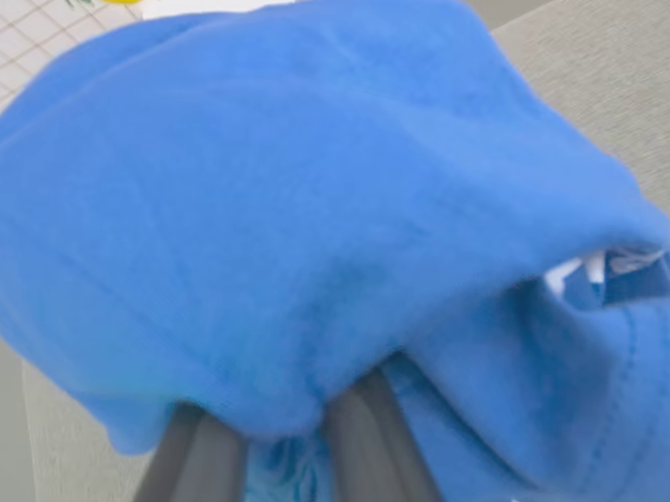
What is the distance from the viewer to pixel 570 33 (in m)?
0.341

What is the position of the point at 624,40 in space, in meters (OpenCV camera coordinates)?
(0.174, -0.128, 0.328)

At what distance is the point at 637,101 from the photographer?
31.1 centimetres

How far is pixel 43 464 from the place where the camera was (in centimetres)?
35.7

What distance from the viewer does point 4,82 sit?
74.8 cm

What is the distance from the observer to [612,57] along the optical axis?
32.6 centimetres

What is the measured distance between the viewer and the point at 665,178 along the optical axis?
0.961ft

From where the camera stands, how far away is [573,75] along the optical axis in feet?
1.076

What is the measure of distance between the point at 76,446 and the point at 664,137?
42.2 cm

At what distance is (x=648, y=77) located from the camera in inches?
12.40

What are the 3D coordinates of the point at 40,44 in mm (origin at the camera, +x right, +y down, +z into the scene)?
(-442, -313, 712)
